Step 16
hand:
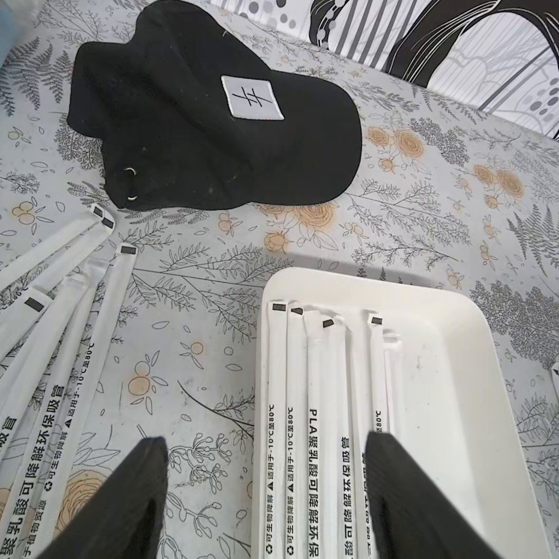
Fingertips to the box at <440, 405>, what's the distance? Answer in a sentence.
The box at <440, 405> is 23.2 centimetres away.
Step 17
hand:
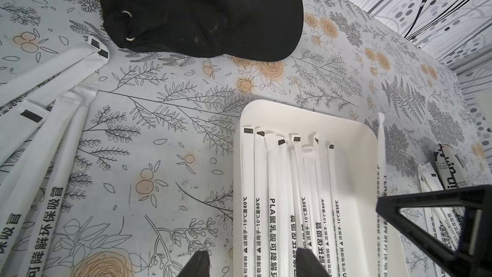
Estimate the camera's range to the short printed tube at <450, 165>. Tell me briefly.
About 33.2 centimetres from the camera.
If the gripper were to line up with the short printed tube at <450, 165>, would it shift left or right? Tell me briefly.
Should be right.
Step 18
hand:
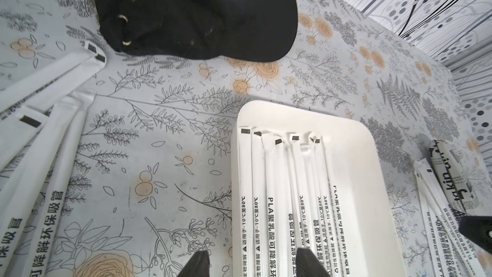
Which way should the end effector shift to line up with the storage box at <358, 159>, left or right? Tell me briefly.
Going by the photo, right.
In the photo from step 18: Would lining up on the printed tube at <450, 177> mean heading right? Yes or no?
Yes
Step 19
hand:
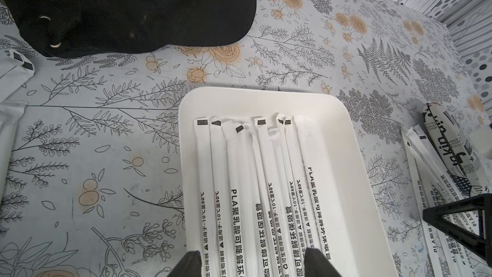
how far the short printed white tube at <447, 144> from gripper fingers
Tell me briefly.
About 38.6 centimetres straight-line.
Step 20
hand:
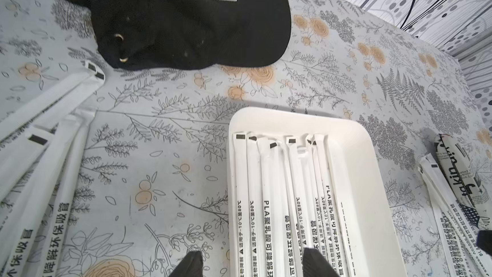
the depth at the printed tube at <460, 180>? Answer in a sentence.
It's 32.3 centimetres away.
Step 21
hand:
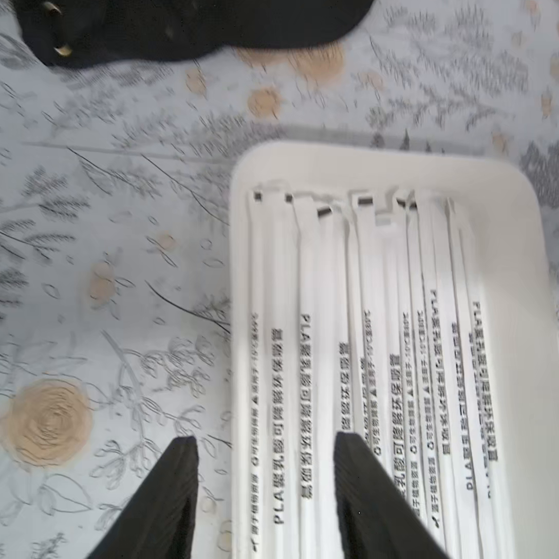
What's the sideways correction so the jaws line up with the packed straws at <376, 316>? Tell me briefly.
Should be 6.9 centimetres right.
